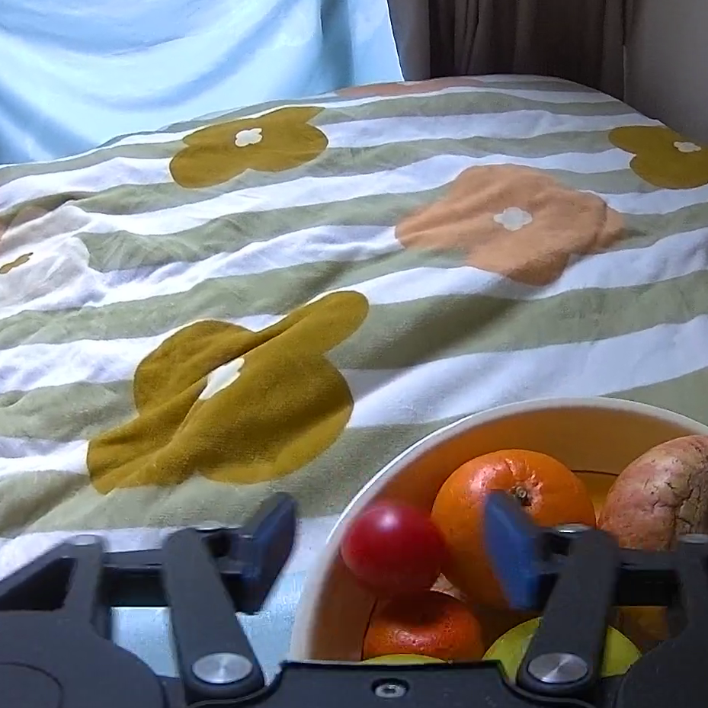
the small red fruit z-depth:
171 millimeters
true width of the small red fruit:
34 millimeters
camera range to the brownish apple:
147 millimeters
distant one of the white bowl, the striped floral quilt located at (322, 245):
The striped floral quilt
